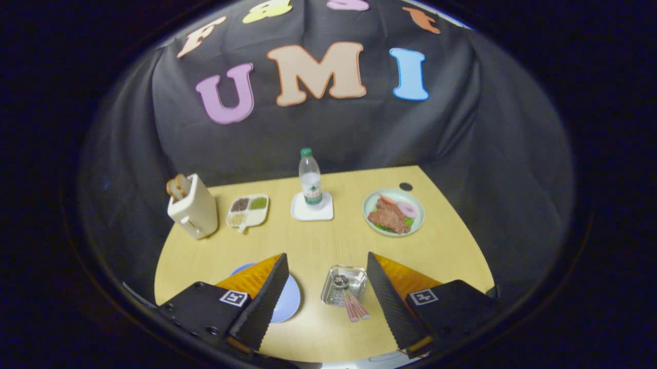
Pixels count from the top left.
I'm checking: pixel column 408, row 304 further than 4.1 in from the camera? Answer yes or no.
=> no
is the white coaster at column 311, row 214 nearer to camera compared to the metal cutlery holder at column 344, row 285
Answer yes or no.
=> no
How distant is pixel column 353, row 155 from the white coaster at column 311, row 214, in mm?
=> It's about 378 mm.
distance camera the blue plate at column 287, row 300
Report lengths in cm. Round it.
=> Its depth is about 31 cm.
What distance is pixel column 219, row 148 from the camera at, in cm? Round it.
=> 67 cm or so.
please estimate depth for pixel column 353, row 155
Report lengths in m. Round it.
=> Estimated at 0.74 m.
